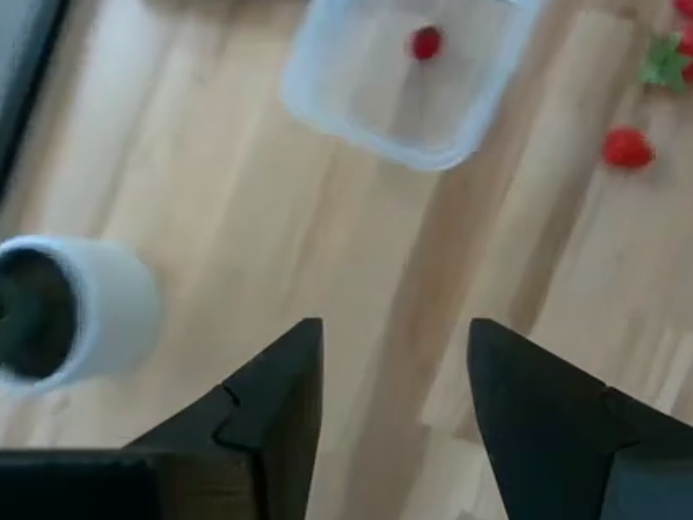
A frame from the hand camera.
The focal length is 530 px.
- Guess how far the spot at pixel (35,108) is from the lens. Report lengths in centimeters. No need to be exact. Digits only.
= 42
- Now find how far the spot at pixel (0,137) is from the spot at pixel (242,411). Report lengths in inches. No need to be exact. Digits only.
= 18
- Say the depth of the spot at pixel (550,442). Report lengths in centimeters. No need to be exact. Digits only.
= 7
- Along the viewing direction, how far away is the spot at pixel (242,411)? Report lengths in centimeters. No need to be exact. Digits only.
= 7
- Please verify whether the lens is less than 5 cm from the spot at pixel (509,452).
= No.
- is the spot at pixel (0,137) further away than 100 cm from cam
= No.
